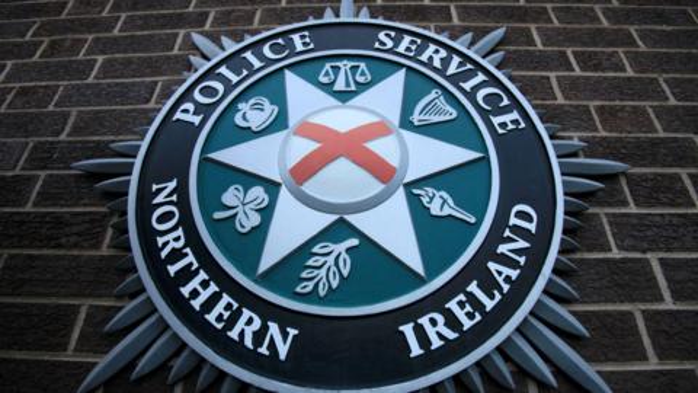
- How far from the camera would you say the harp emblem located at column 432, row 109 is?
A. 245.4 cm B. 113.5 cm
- B
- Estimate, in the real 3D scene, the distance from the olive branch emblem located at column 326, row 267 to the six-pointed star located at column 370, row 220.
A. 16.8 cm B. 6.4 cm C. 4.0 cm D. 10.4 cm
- D
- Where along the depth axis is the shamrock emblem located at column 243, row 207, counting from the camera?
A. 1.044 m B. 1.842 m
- A
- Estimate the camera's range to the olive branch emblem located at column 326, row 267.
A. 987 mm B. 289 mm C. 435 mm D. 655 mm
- A
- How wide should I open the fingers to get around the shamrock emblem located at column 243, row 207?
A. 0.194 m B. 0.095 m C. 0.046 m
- B
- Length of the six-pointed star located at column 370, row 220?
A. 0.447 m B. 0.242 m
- A
